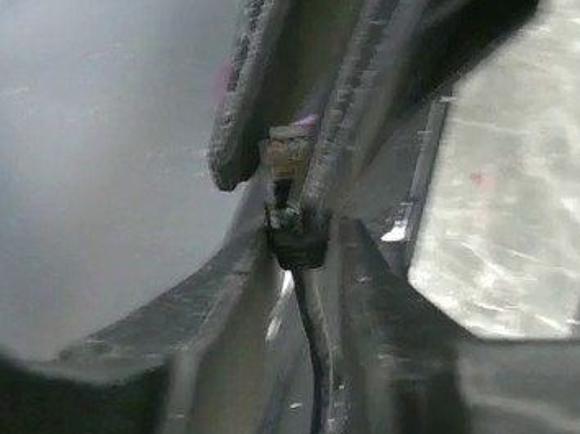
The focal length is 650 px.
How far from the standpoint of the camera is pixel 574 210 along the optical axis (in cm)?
42.4

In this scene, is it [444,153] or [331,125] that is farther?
[444,153]

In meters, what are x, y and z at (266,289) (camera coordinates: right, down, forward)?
(-0.005, 0.014, 0.129)

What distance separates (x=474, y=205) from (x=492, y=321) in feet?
0.279

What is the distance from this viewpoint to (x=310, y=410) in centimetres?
38.8

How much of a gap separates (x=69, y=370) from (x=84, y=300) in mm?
437

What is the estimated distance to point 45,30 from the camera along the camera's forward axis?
63.8 centimetres

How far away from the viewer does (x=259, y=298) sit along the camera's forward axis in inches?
4.72

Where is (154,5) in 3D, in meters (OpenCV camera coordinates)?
(-0.133, -0.208, 0.624)

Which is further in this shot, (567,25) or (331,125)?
(567,25)

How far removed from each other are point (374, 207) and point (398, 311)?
0.367 metres

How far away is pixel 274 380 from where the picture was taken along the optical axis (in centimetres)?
40.2

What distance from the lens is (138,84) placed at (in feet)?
1.864

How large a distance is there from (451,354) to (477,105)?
18.96 inches

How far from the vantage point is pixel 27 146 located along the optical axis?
552 millimetres

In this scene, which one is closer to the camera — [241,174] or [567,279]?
[241,174]

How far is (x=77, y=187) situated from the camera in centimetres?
51.6

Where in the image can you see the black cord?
(315,420)
